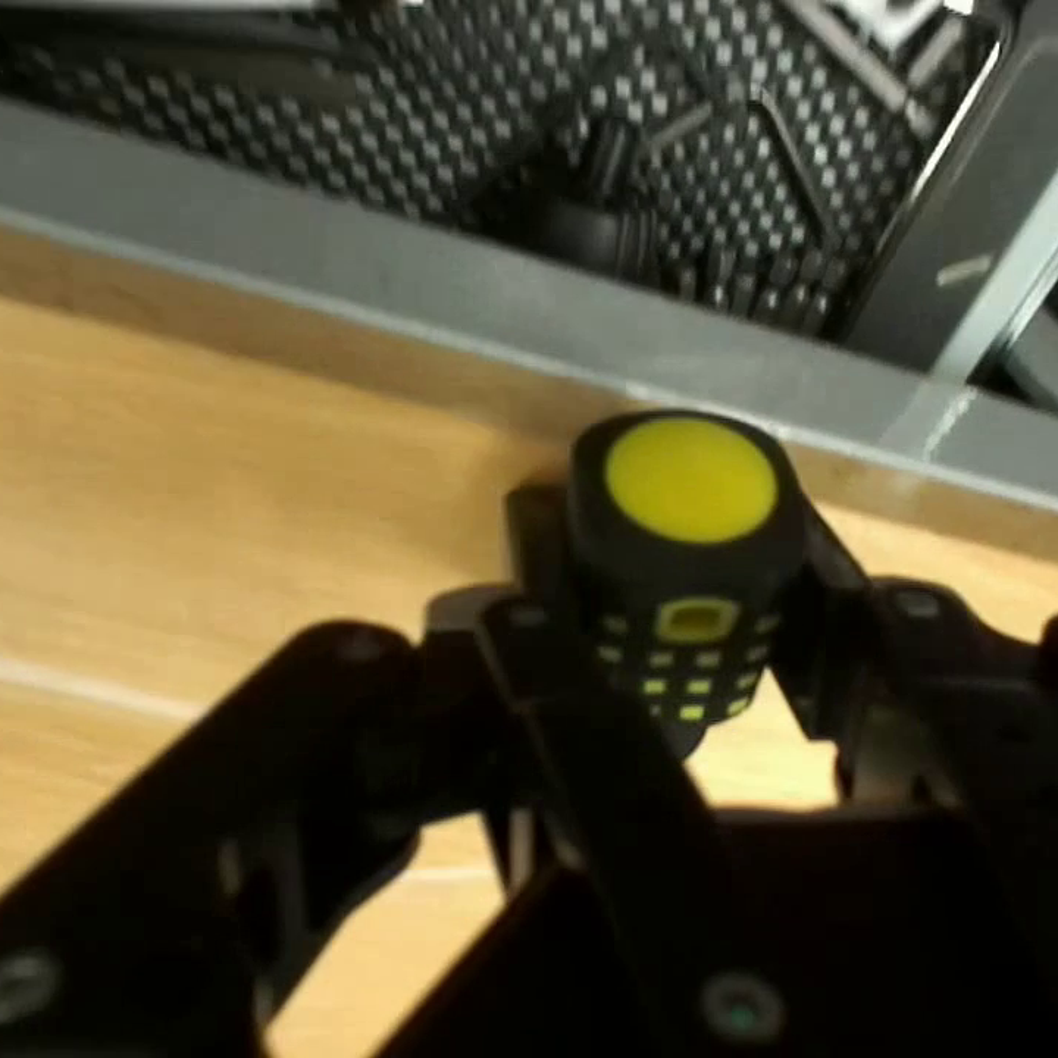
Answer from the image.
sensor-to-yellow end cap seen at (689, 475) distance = 142 millimetres
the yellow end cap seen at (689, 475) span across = 23 millimetres
